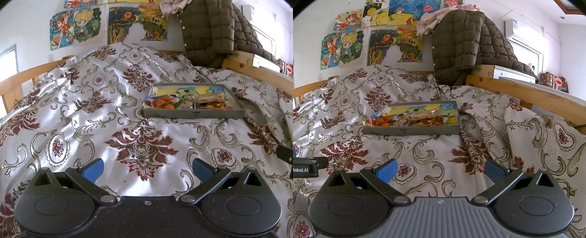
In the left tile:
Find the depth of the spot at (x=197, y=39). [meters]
Around 0.769 m.

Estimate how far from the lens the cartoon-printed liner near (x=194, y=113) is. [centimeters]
I'd estimate 41.1 cm.

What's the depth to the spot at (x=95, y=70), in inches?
Its depth is about 24.6 in.

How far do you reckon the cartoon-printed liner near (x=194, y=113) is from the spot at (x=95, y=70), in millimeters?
It comes to 529 mm.

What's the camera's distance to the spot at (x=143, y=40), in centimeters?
That's 104.0 cm.

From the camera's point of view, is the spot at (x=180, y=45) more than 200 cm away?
No.

